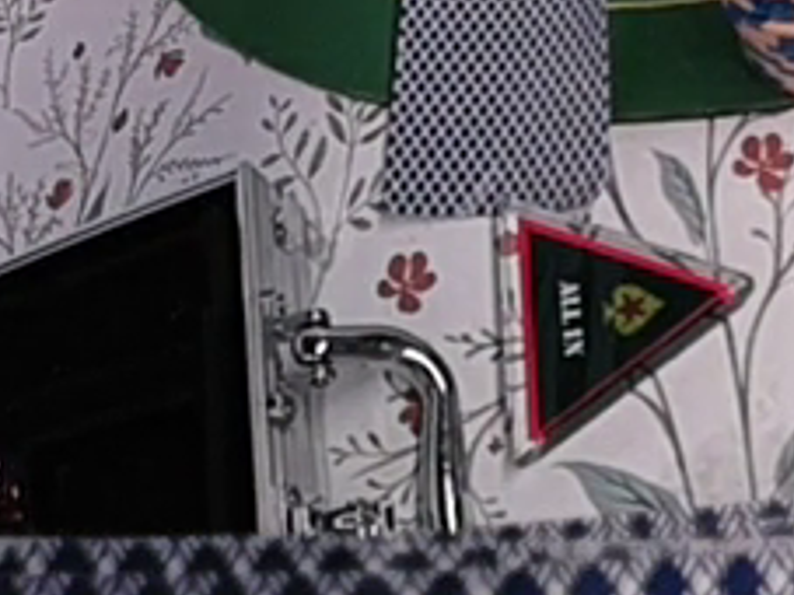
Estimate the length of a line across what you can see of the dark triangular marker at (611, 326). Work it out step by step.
True size ≈ 4.8 cm
Endpoints: (522, 335), (721, 316)
Size in pixels = √((721 - 522)² + (335 - 316)²) = 200 px
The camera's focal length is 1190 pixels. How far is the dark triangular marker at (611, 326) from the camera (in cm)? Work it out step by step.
Distance from the camera = focal length · true size / size in pixels = 1190 · 4.8 / 200 = 28.6 cm
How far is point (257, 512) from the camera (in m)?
0.269
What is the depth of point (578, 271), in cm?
28.2
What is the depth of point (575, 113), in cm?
29.1
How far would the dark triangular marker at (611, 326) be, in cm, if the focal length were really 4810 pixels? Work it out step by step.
Distance from the camera = focal length · true size / size in pixels = 4810 · 4.8 / 200 = 115.4 cm
